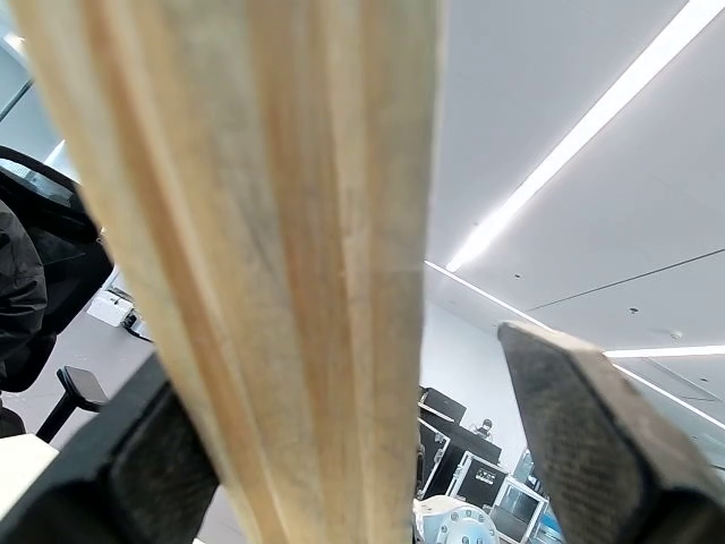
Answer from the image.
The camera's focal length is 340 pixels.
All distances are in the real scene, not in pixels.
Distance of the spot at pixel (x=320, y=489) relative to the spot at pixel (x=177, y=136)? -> roughly 6.9 cm
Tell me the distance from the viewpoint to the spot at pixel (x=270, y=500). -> It's about 7.3 cm away.
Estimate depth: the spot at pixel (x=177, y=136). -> Looks like 3.8 cm.
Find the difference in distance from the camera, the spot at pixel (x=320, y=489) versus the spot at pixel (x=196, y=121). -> 3.4 cm, approximately.
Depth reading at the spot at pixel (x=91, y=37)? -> 3.7 cm or so.
